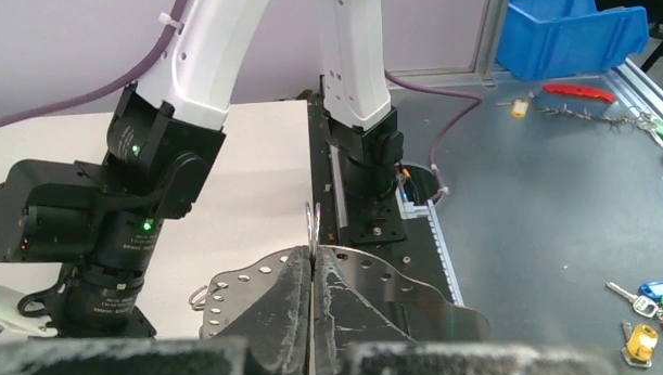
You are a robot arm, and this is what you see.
i need the depth for the spot at pixel (x=92, y=13)
(Unit: centimetres)
76.4
Tell me if the spot at pixel (x=309, y=70) is farther away than the spot at pixel (x=276, y=202).
Yes
Identify whichever of the spot at pixel (x=225, y=154) and the spot at pixel (x=58, y=223) lies farther from the camera.
spot at pixel (x=225, y=154)
How much distance separates the camera from the spot at pixel (x=255, y=105)? (Unit: centimetres)
82.7
depth from camera for the spot at pixel (x=640, y=133)
(Unit: centimetres)
74.7
